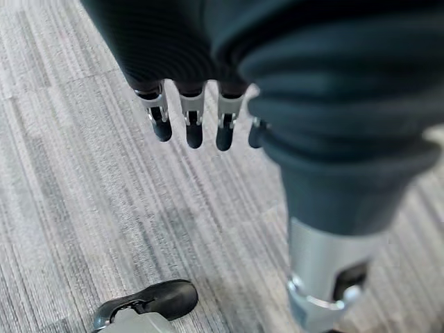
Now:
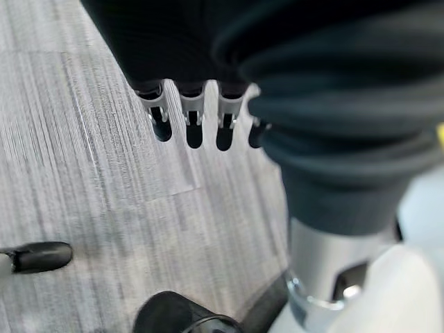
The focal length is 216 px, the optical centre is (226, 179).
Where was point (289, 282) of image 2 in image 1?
on the gripper
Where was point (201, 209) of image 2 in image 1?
hidden
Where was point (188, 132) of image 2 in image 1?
on the gripper
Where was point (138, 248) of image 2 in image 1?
[268, 274]
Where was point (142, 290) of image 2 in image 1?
[284, 329]
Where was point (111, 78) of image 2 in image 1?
hidden
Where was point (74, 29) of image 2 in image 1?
hidden
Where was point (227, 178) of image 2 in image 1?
hidden
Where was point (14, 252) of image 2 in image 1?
[140, 302]
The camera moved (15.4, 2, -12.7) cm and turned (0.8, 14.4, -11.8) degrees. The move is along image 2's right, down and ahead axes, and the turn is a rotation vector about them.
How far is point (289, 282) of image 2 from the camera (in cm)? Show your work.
Same point in image 1: it moves with the camera, so can't triangulate
Depth by eye ≈ 8.7 cm
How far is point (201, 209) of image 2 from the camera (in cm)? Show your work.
Same point in image 1: hidden, so can't triangulate
Depth by eye ≈ 64.9 cm
